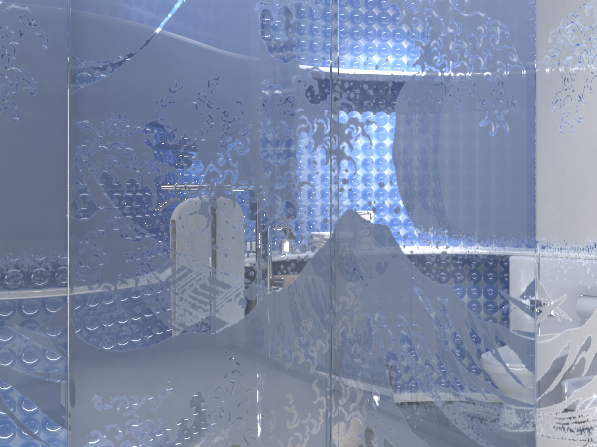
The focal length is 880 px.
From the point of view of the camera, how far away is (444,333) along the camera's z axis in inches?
150

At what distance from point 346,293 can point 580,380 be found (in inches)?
42.4

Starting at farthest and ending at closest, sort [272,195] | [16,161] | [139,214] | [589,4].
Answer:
[589,4]
[272,195]
[139,214]
[16,161]

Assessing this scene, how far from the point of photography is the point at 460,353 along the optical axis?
386 centimetres

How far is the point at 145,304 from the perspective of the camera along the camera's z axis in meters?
3.21

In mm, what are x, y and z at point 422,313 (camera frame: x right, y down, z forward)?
(521, 377, 3761)

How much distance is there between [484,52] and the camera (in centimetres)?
387

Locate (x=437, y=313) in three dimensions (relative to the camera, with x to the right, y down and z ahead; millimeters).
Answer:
(589, 381, 3799)

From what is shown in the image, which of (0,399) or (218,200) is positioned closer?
(0,399)

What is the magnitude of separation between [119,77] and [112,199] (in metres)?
0.44

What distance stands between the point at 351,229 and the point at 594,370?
1164mm

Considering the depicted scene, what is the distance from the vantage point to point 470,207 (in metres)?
3.86

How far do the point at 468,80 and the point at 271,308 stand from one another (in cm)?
132

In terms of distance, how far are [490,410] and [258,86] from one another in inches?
69.5

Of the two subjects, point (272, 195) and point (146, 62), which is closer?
point (146, 62)

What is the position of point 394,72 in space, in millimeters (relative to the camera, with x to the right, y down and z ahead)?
(399, -629, 3652)

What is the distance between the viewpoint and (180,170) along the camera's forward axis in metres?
3.25

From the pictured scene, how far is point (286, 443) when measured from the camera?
3508 millimetres

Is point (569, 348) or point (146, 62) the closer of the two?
point (146, 62)

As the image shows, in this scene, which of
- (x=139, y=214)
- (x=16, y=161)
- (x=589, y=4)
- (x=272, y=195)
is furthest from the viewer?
(x=589, y=4)

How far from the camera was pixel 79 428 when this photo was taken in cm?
312

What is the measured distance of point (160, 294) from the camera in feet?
10.6

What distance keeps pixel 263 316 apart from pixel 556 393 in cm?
139
